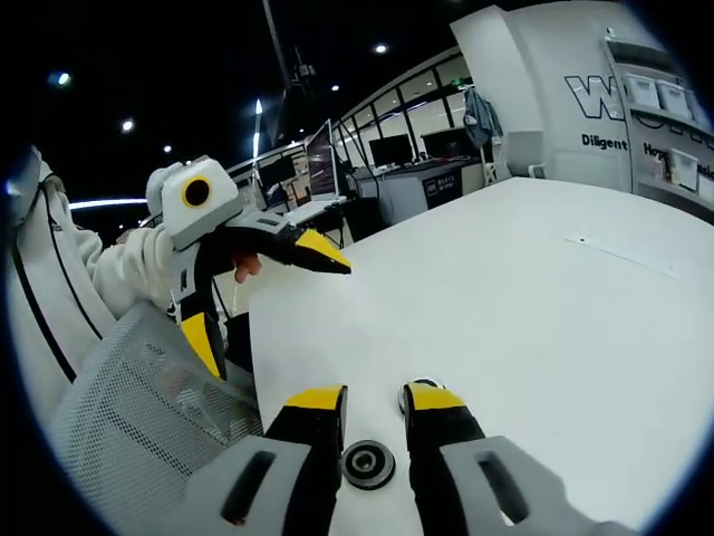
Q1. need distance point 415,145 to point 456,423
Report lengths in m.
A1. 3.714 m

Q2. need distance point 363,408 to point 473,213
Report lengths in m.
A2. 0.564 m

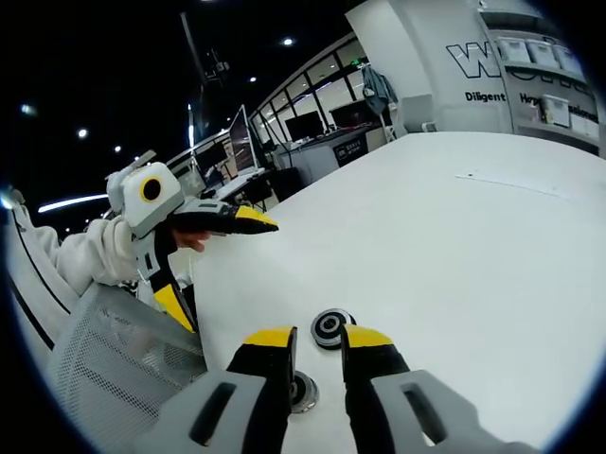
Q3. need distance point 367,78 to point 151,223
Report lengths in m.
A3. 2.250 m

Q4. need distance point 321,131 to point 397,270
Report lengths in m.
A4. 2.477 m

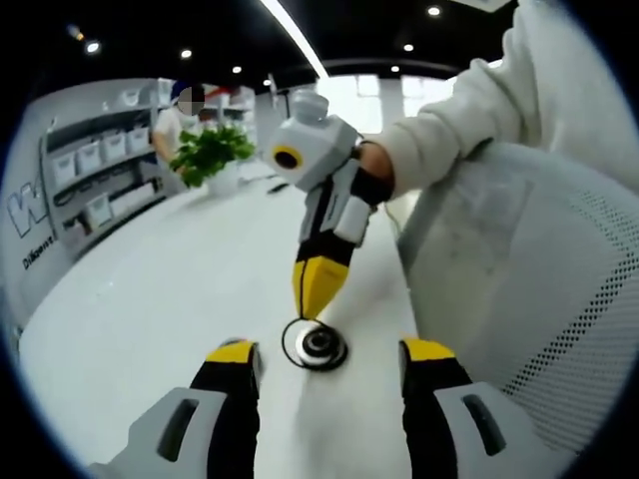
Q5. need distance point 314,286 to point 355,376
Report lengths in m.
A5. 0.085 m

Q6. need distance point 230,83 to point 289,395
Report lengths in m.
A6. 4.796 m

